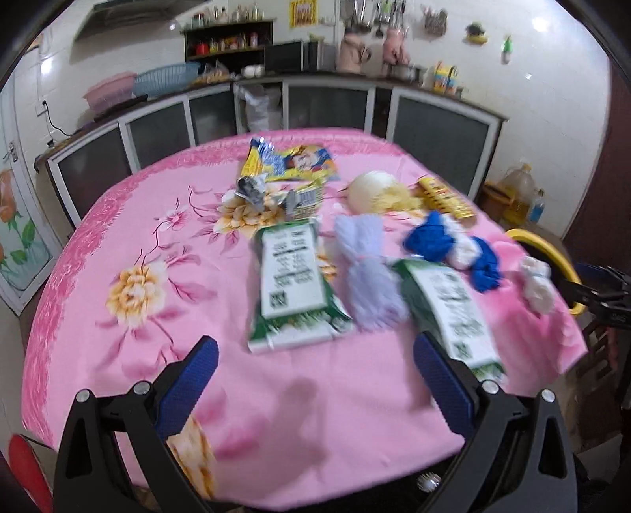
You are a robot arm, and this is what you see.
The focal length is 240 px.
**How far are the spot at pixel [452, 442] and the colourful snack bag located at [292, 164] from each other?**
20.1 in

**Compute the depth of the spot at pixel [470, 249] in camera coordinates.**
10.4 in

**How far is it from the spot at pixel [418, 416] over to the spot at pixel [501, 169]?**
82.2 in

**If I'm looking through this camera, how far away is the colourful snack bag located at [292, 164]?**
18.3 in

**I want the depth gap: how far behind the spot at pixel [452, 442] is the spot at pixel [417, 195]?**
10.3 in

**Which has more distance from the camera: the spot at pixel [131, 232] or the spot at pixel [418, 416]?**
the spot at pixel [131, 232]

